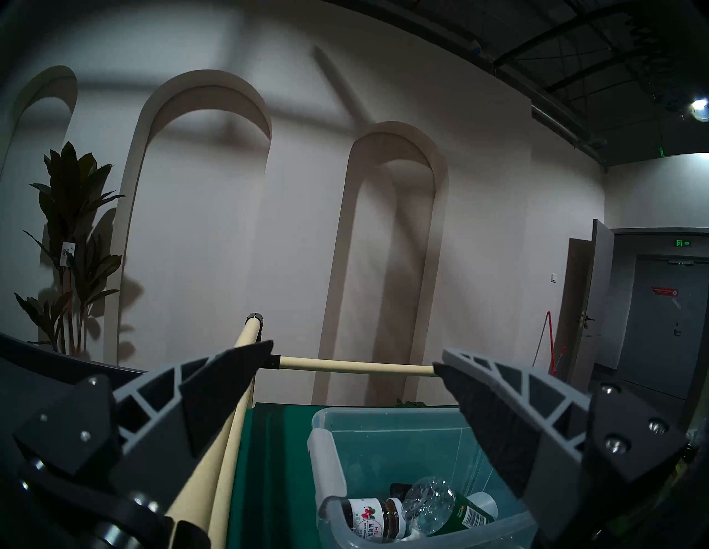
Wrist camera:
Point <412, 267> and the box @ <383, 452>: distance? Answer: 2.00 meters
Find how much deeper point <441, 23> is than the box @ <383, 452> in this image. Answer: 1.73 meters
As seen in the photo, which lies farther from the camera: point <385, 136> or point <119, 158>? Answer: point <385, 136>
